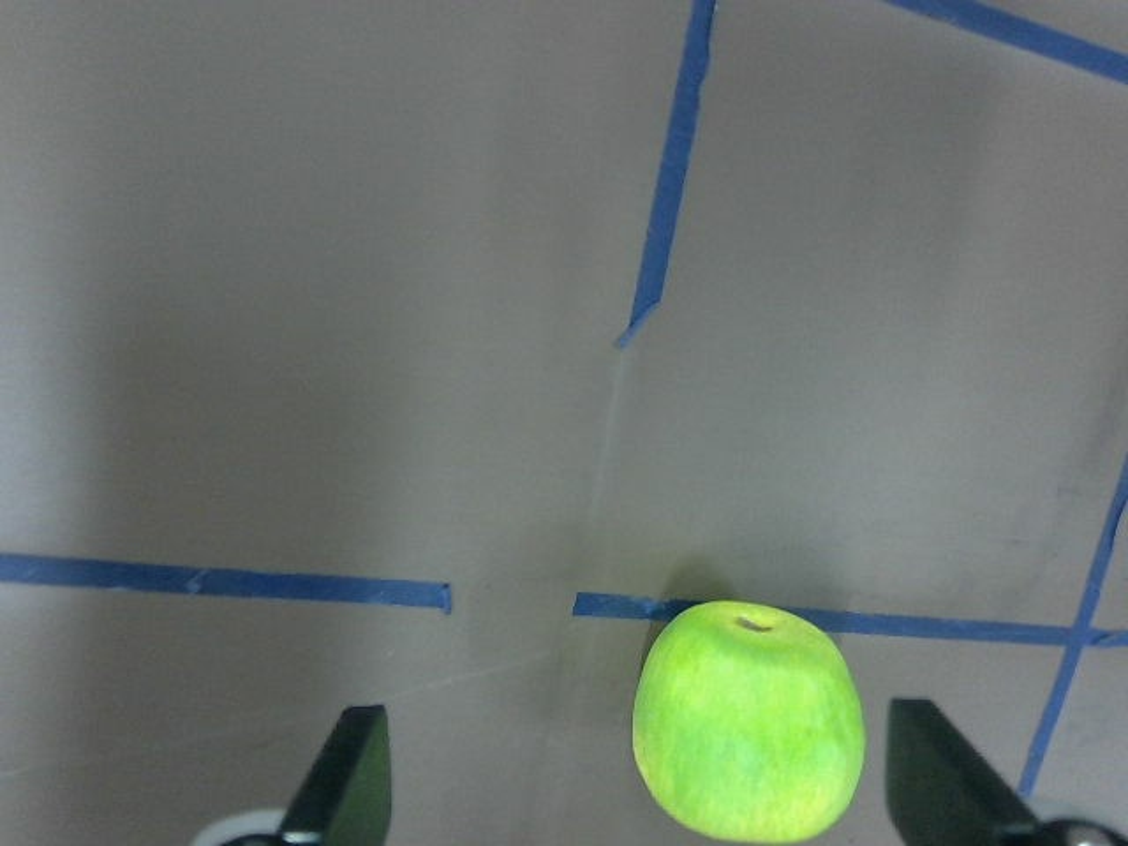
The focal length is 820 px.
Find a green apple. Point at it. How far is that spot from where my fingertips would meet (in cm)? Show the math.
Where the fingertips would meet: pixel (632, 719), depth ≈ 16.0 cm
Green apple: pixel (749, 730), depth ≈ 26.9 cm
Forward = object depth - fingertip depth = 26.9 - 16.0 = 10.9 cm
Right of the fingertips ≈ 4.7 cm
Down from the fingertips ≈ 4.3 cm
Distance = sqrt(forward^2 + right^2 + down^2) = sqrt(10.9^2 + 4.7^2 + 4.3^2) = 12.6 cm
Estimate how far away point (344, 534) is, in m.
0.282
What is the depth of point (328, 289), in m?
0.262
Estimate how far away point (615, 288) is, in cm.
28.6
